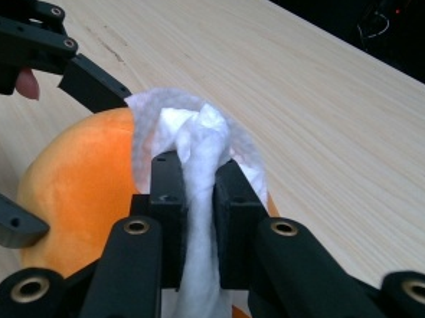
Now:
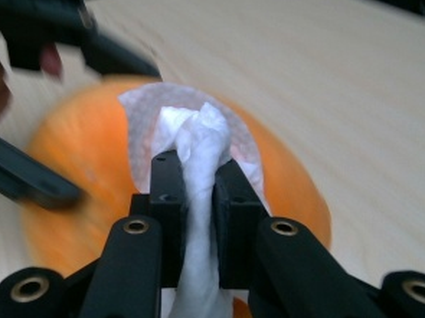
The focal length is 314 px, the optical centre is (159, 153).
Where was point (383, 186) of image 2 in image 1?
[313, 196]
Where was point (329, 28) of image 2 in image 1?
[278, 46]
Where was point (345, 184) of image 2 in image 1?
[282, 193]
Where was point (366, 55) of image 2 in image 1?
[308, 75]
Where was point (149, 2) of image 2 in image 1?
[113, 3]
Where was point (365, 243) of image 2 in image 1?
hidden
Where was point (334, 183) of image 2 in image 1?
[274, 192]
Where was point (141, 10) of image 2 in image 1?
[105, 11]
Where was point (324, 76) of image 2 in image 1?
[272, 93]
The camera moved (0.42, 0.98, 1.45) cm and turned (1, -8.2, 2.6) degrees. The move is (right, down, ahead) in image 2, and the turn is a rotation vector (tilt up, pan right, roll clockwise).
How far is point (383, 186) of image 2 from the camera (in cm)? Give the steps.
Match in image 1: (313, 196)
Lens distortion: small
Without the rotation = (313, 196) rotated by (-1, 8.2, -2.6) degrees = (376, 197)
Parallax in y = 197 - 186 = 11 px
Pixels from centre = 197 - 153 = 44 px
Depth = (focal length * move down - pixels from centre * move ahead) / parallax = (314 * 0.98 - 44 * 1.45) / 11 = (307.72 - 63.8) / 11 = 243.92 / 11 = 22.2 cm
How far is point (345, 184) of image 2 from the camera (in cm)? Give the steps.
Match in image 1: (282, 193)
Lens distortion: small
Without the rotation = (282, 193) rotated by (-1, 8.2, -2.6) degrees = (340, 195)
Parallax in y = 195 - 184 = 11 px
Pixels from centre = 195 - 153 = 42 px
Depth = (focal length * move down - pixels from centre * move ahead) / parallax = (314 * 0.98 - 42 * 1.45) / 11 = (307.72 - 60.9) / 11 = 246.82 / 11 = 22.4 cm
